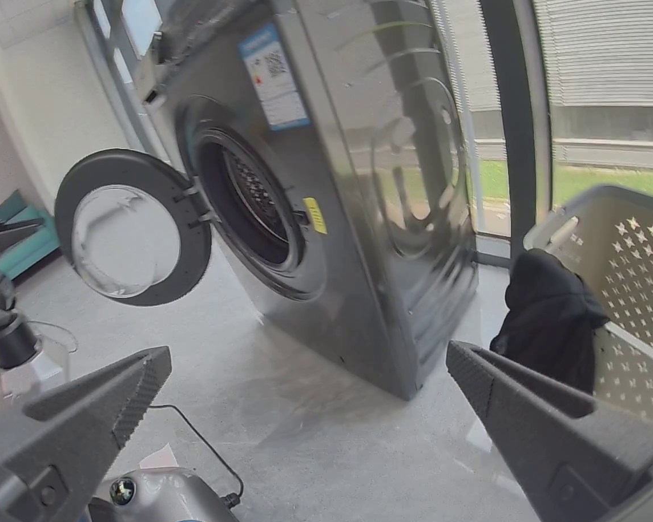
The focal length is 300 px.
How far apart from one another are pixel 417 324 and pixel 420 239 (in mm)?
161

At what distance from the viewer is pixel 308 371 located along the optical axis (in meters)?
0.778

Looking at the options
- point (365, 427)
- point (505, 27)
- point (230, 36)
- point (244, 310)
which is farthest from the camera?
point (244, 310)

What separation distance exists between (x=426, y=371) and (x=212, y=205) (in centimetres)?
61.8

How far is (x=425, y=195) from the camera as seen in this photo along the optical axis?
456 millimetres

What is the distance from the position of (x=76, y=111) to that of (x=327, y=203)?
4.616m

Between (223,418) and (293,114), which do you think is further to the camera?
(223,418)

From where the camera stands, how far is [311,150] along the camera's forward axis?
30.8cm

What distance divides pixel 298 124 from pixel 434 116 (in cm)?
27.0

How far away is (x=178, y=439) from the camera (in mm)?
709

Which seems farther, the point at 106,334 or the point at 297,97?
the point at 106,334

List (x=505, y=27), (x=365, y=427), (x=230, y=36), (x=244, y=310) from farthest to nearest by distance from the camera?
1. (x=244, y=310)
2. (x=365, y=427)
3. (x=505, y=27)
4. (x=230, y=36)

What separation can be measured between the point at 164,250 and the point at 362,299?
21.83 inches

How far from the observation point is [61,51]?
96.37 inches

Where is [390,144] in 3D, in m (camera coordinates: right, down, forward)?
(0.086, -0.151, 0.366)

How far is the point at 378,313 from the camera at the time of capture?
0.442 metres

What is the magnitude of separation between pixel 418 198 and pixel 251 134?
265mm

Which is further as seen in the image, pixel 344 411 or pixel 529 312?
pixel 344 411

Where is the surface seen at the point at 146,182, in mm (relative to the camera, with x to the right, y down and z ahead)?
(-435, -176, 625)

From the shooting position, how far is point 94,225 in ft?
2.112

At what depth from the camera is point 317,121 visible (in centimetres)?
28.1

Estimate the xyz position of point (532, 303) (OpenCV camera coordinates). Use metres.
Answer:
(0.271, 0.066, 0.354)

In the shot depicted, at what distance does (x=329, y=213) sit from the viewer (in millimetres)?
360
